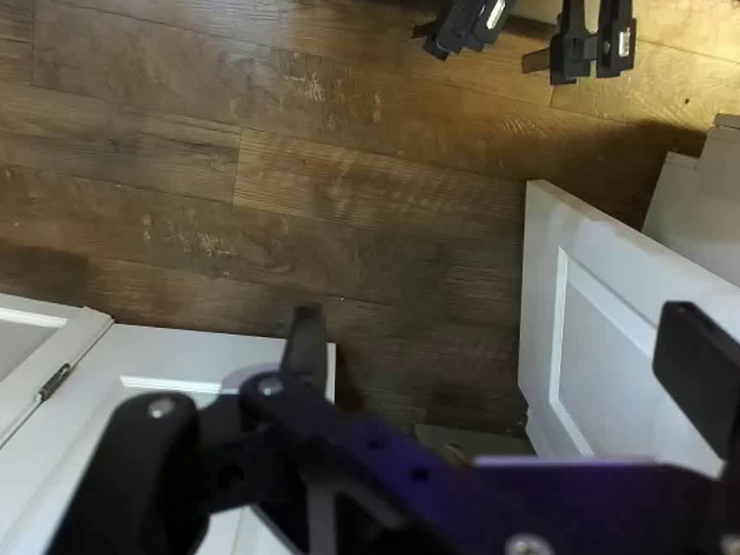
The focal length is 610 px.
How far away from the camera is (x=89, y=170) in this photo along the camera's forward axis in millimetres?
1147

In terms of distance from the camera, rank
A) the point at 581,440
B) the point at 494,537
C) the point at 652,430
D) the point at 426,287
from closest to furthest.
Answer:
the point at 494,537 → the point at 652,430 → the point at 581,440 → the point at 426,287

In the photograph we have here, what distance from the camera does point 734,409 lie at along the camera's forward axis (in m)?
0.127

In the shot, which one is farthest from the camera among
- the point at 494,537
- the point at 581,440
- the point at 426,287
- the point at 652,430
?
the point at 426,287

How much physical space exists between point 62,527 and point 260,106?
3.639ft

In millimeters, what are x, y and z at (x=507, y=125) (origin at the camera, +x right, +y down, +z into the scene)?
(261, -288, 1155)

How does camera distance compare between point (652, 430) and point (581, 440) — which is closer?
point (652, 430)

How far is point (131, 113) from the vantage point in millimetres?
1119

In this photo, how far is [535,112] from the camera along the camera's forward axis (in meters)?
1.149

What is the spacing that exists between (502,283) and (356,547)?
118.5 cm

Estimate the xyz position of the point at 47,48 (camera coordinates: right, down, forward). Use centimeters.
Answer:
(-56.3, -40.1, 108.0)

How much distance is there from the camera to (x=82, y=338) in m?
1.128

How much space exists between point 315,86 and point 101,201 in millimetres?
458

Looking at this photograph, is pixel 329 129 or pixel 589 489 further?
pixel 329 129

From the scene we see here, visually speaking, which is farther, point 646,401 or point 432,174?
point 432,174

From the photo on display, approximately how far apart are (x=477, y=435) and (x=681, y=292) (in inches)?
30.43

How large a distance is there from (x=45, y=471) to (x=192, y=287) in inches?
18.24

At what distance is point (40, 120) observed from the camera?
1.116 meters

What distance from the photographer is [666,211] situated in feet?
3.785

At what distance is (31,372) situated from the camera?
3.304 feet

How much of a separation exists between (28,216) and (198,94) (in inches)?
15.81

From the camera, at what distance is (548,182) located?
116.8 cm

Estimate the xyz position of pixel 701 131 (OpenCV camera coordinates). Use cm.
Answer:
(64.0, -28.2, 117.3)
